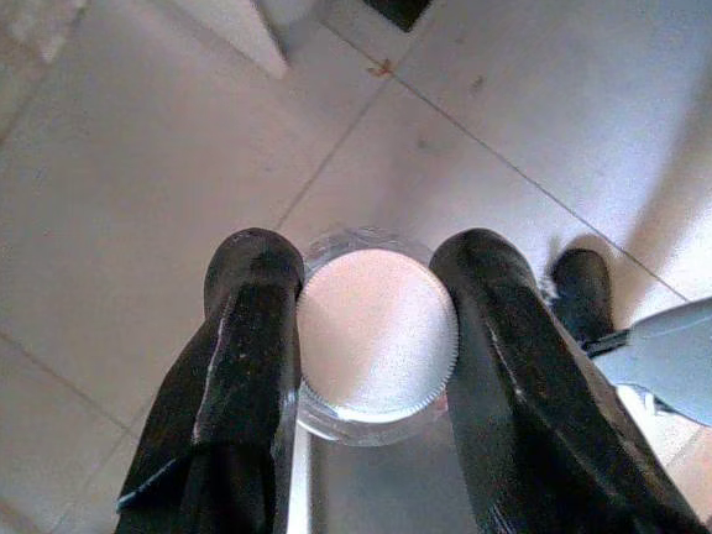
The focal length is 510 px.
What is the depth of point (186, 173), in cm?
66.4
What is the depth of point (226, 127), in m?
0.65
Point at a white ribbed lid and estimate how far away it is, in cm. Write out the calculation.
Pixel: (376, 314)
Edges: (378, 250), (378, 422)
Size in pixels = 422 - 250 = 172 px
Real size ≈ 2.9 cm
Depth = focal length · real size / size in pixels = 510 · 2.9 / 172 = 8.6 cm
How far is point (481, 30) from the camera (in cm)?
61.7
